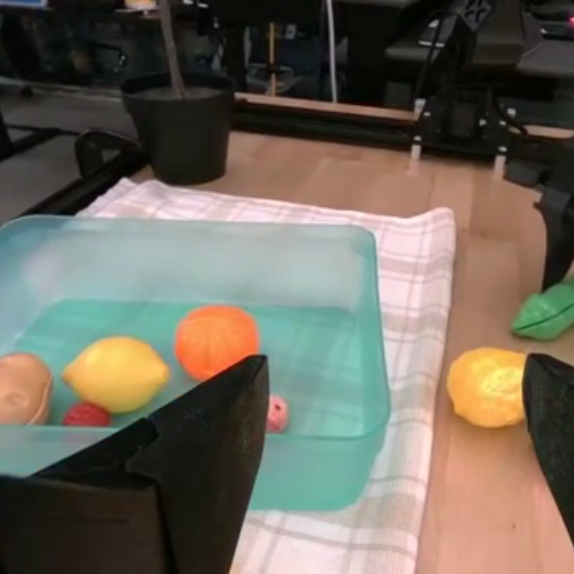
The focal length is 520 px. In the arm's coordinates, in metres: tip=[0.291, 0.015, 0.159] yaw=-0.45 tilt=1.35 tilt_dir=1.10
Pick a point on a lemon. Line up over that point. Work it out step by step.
Lemon: pixel (118, 372)
Going straight down, the gripper lands: below the image
Error right in the image ~ -0.127 m
Error up in the image ~ 0.131 m
Image right, in the arm's axes = (cos(yaw), sin(yaw)) = (cos(-0.45), sin(-0.45)) = (0.900, -0.435)
Image up, in the arm's axes = (-sin(yaw), cos(yaw)) = (0.435, 0.900)
Move = error right * image right + error up * image up = -0.127 * (0.900, -0.435) + 0.131 * (0.435, 0.900) = (-0.057, 0.173) m
Goal = tip + move = (0.291, 0.015) + (-0.057, 0.173) = (0.234, 0.188) m
Distance to move = sqrt((-0.057)**2 + 0.173**2) = 0.182 m
Lined up already (within 0.02 m)? 0.182 >= 0.02, so no
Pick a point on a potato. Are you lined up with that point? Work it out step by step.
Potato: pixel (0, 391)
Going straight down, the gripper lands: below the image
Error right in the image ~ -0.179 m
Error up in the image ~ 0.110 m
Image right, in the arm's axes = (cos(yaw), sin(yaw)) = (cos(-0.45), sin(-0.45)) = (0.900, -0.435)
Image up, in the arm's axes = (-sin(yaw), cos(yaw)) = (0.435, 0.900)
Move = error right * image right + error up * image up = -0.179 * (0.900, -0.435) + 0.110 * (0.435, 0.900) = (-0.113, 0.177) m
Goal = tip + move = (0.291, 0.015) + (-0.113, 0.177) = (0.178, 0.192) m
Distance to move = sqrt((-0.113)**2 + 0.177**2) = 0.210 m
Lined up (within 0.02 m)? 0.210 >= 0.02, so no
